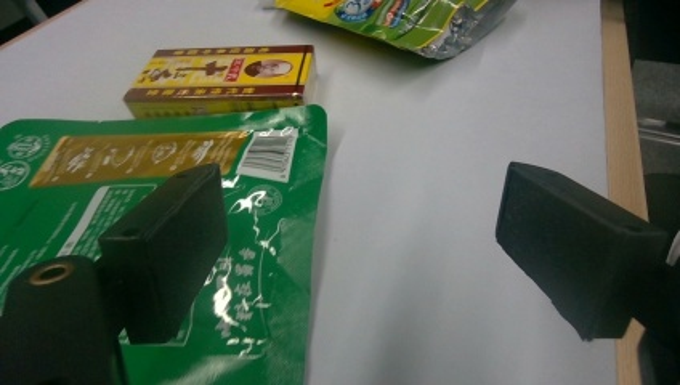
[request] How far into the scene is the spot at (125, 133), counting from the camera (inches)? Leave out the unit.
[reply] 9.0
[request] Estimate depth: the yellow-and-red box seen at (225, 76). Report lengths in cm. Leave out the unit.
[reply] 23.3
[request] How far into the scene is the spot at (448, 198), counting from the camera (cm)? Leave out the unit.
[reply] 19.0
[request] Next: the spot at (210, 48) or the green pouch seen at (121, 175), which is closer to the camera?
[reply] green pouch seen at (121, 175)
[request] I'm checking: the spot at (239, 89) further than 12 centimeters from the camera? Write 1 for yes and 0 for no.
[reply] 1
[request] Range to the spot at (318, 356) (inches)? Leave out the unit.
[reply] 5.7
